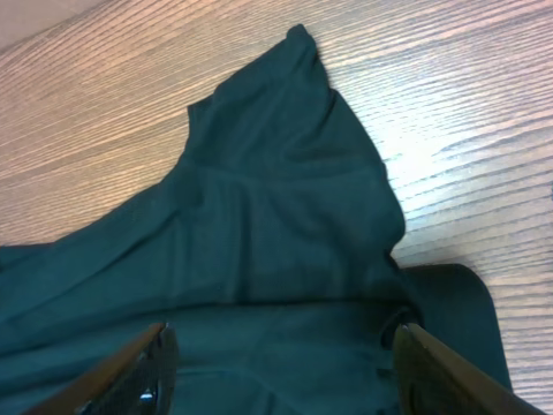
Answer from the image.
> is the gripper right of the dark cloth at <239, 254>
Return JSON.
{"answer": true}
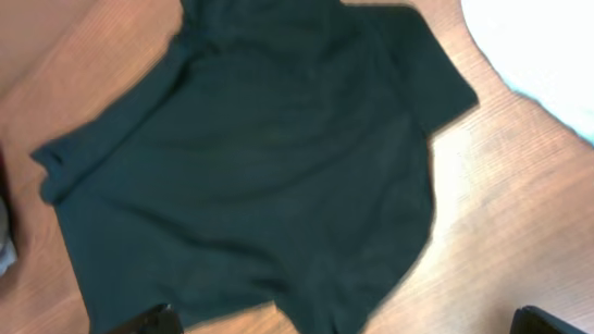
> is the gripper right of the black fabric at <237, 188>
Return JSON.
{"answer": true}
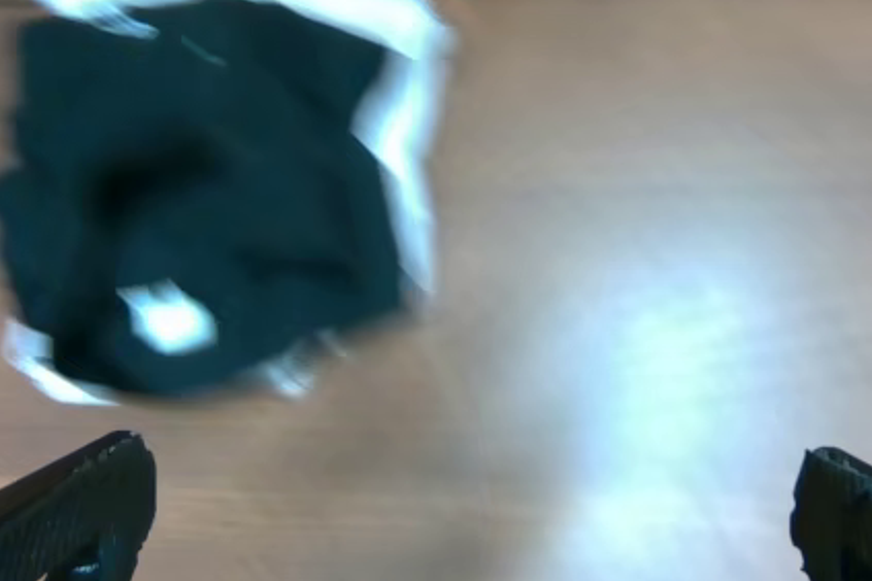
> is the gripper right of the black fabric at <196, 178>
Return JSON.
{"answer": true}
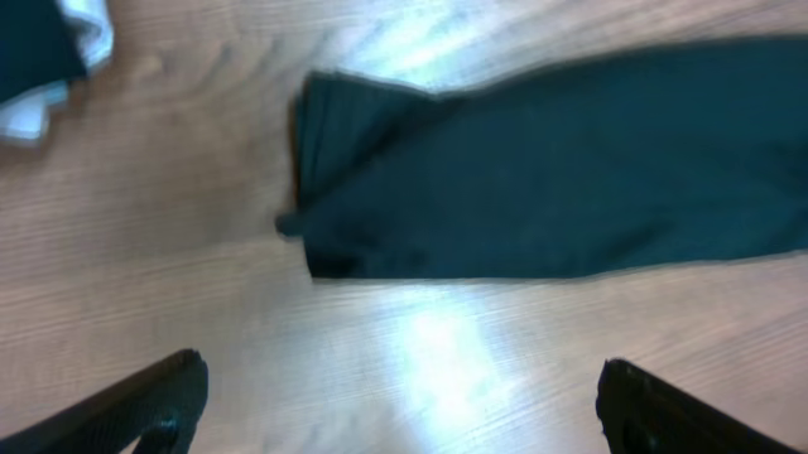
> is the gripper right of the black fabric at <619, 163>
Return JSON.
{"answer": false}
